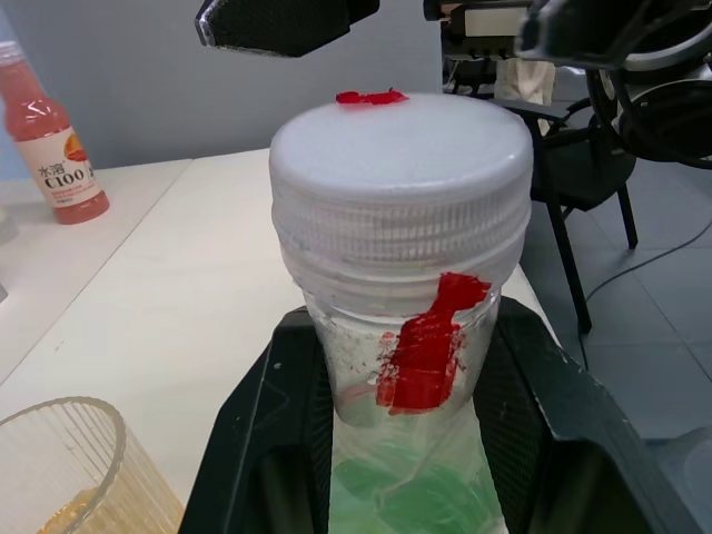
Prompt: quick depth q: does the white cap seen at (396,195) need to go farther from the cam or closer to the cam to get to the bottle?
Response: farther

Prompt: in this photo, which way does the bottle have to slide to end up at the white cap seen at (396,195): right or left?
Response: right

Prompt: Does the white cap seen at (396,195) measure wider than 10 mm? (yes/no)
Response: yes

